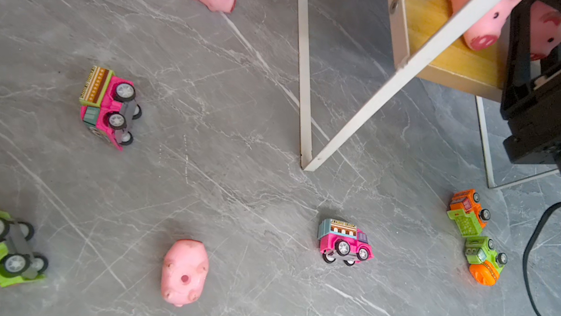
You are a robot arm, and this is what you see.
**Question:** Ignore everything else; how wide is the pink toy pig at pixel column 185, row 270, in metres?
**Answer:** 0.029m

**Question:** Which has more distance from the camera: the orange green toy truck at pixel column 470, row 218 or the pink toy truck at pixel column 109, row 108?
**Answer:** the orange green toy truck

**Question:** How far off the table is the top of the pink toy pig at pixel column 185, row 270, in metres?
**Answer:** 0.030m

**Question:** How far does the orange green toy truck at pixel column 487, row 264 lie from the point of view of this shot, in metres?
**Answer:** 0.357m

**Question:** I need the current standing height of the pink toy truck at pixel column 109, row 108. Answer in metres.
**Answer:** 0.030m

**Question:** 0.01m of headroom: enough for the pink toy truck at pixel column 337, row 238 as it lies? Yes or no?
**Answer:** no

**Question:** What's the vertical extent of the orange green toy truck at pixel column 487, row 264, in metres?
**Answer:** 0.030m

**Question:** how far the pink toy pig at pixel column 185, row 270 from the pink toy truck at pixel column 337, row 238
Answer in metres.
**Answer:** 0.128m

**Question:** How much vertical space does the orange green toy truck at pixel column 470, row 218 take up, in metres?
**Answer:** 0.030m

